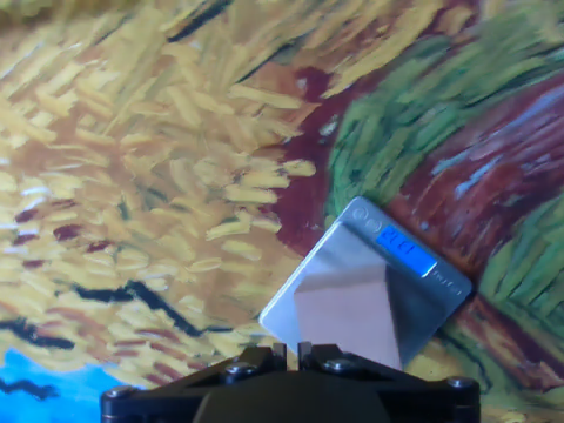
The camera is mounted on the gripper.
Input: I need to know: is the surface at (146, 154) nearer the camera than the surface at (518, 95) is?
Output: No
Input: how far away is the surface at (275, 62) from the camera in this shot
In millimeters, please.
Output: 399
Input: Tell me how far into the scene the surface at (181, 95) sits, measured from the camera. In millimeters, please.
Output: 416
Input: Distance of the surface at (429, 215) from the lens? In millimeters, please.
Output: 385
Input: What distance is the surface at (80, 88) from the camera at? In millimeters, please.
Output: 433
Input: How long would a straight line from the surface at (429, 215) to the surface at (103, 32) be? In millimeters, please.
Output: 290
